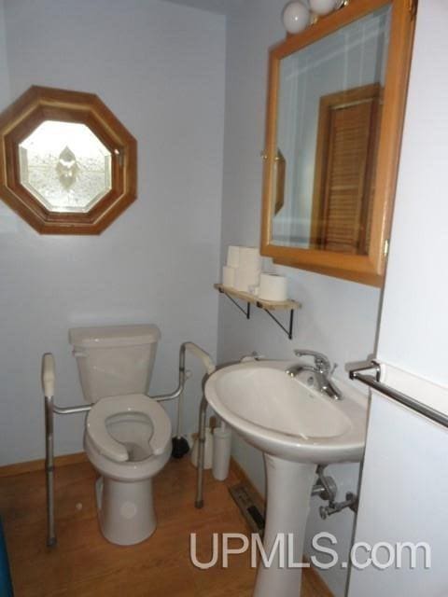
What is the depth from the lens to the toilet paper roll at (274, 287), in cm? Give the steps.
Edges: (258, 287), (287, 287)
Physical size across the line of sight: about 11.5 cm
Size in the image = 287 - 258 = 29 px
Focal length: about 400 px
Depth = focal length * physical size / size in the image = 400 * 11.5 / 29 = 158.6 cm
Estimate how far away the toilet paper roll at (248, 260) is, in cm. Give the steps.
Edges: (250, 247), (250, 268)
Physical size across the line of sight: about 9.5 cm
Size in the image = 268 - 247 = 21 px
Depth = focal length * physical size / size in the image = 400 * 9.5 / 21 = 181.0 cm
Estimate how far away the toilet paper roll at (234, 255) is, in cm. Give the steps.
Edges: (233, 245), (232, 267)
Physical size across the line of sight: about 10.2 cm
Size in the image = sqrt((233 - 232)^2 + (267 - 245)^2) = 22 px
Depth = focal length * physical size / size in the image = 400 * 10.2 / 22 = 185.5 cm
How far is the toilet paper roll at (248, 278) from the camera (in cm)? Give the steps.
Edges: (246, 268), (246, 292)
Physical size across the line of sight: about 10.5 cm
Size in the image = 292 - 268 = 24 px
Depth = focal length * physical size / size in the image = 400 * 10.5 / 24 = 175.0 cm
